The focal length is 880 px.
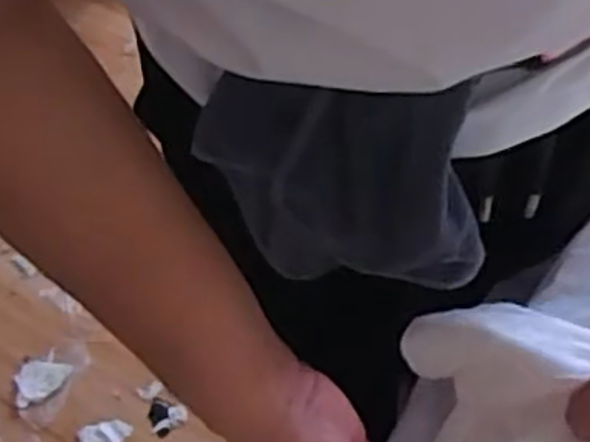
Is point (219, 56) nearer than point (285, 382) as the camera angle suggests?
Yes

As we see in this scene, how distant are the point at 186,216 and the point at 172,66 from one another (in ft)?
0.34

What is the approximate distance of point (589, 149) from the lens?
1.580ft

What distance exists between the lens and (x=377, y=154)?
37.8cm

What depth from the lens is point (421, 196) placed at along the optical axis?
380 millimetres

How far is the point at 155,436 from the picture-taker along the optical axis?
1241 mm

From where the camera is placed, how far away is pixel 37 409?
4.114ft

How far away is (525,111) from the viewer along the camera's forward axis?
415 mm

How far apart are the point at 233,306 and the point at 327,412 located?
2.75 inches

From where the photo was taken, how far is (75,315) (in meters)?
1.33

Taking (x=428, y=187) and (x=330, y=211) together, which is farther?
(x=330, y=211)

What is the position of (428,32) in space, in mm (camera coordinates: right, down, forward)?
(45, -64, 303)

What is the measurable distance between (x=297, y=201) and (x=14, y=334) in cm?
100.1

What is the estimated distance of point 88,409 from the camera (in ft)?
4.15

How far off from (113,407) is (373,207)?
37.62 inches

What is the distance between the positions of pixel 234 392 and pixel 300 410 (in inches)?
1.43

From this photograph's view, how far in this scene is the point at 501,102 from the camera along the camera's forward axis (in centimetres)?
40.3

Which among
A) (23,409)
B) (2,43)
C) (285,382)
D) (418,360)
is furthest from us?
(23,409)

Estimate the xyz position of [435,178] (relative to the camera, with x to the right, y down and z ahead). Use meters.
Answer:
(0.058, -0.018, 0.371)

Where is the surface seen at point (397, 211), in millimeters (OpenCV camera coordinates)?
(45, -4, 394)

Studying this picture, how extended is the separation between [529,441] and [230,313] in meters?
0.16

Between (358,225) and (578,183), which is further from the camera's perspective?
(578,183)

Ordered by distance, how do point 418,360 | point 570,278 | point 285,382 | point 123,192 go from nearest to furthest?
1. point 123,192
2. point 285,382
3. point 418,360
4. point 570,278
